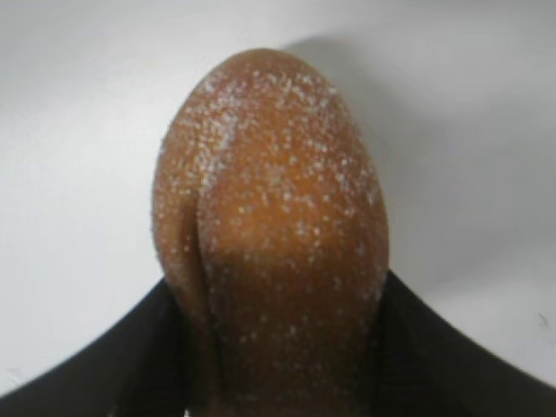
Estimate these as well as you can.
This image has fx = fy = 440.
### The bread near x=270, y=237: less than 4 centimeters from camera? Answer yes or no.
No.

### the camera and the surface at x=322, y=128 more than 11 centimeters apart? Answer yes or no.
No.

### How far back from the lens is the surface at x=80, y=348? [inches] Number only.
7.8

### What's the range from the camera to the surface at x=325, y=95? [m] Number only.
0.092

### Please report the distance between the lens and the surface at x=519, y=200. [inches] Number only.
6.3

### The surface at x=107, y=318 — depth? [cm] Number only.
19.2

